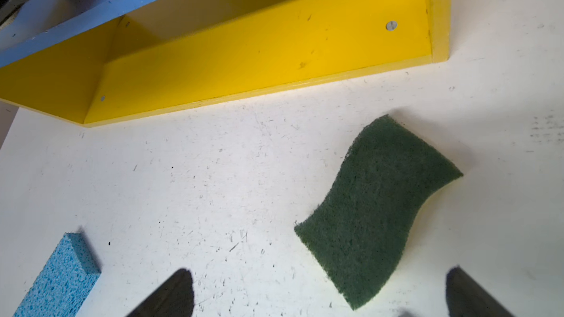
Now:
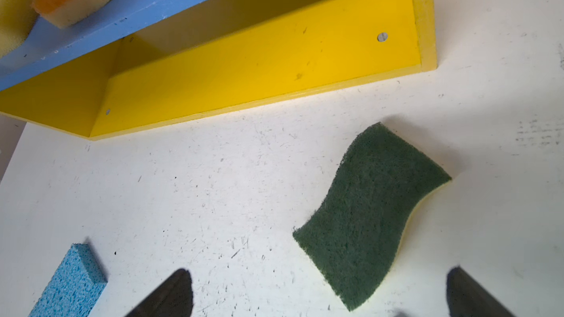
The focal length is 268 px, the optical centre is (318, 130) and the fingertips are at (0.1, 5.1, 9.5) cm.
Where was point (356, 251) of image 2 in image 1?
[360, 247]
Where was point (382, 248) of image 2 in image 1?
[388, 245]
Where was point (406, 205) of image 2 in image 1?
[414, 201]
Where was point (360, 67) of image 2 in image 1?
[367, 56]
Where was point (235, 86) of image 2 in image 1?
[235, 74]
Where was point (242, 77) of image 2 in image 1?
[242, 65]
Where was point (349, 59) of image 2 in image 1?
[356, 49]
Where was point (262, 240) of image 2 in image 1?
[262, 234]
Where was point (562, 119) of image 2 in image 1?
out of view
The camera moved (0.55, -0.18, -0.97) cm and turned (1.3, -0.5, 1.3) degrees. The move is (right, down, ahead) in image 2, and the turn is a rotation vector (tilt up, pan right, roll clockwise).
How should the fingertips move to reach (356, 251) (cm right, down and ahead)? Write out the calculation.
Same point in image 1: (360, 247)
Lens distortion: small
Without the rotation = (360, 247) rotated by (-1.3, 0.5, -1.3) degrees = (366, 253)
Parallax in x = 366 − 356 = 10 px
Pixels from centre = 366 − 318 = 48 px
Depth = (focal length × move right − pixels from centre × move ahead) ÷ parallax = (268 × 0.55 − 48 × (-0.97)) ÷ 10 = (147.4 − (-46.56)) ÷ 10 = 193.96 ÷ 10 = 19.4 cm
Right of the camera ≈ 2.7 cm
Down from the camera ≈ 8.2 cm
Offset = (right, down, depth) − fingertips = (2.7, 8.2, 19.4) − (0.1, 5.1, 9.5) = (2.6, 3.1, 9.9) cm
Between the fingers? no
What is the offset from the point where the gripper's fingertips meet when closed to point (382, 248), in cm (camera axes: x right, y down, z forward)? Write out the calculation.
Same point in image 1: (388, 245)
Lens distortion: small
Without the rotation = (388, 245) rotated by (-1.3, 0.5, -1.3) degrees = (394, 251)
Parallax in x = 394 − 382 = 12 px
Pixels from centre = 394 − 318 = 76 px
Depth = (focal length × move right − pixels from centre × move ahead) ÷ parallax = (268 × 0.55 − 76 × (-0.97)) ÷ 12 = (147.4 − (-73.72)) ÷ 12 = 221.12 ÷ 12 = 18.4 cm
Right of the camera ≈ 4.3 cm
Down from the camera ≈ 7.6 cm
Offset = (right, down, depth) − fingertips = (4.3, 7.6, 18.4) − (0.1, 5.1, 9.5) = (4.2, 2.5, 8.9) cm
Between the fingers? no
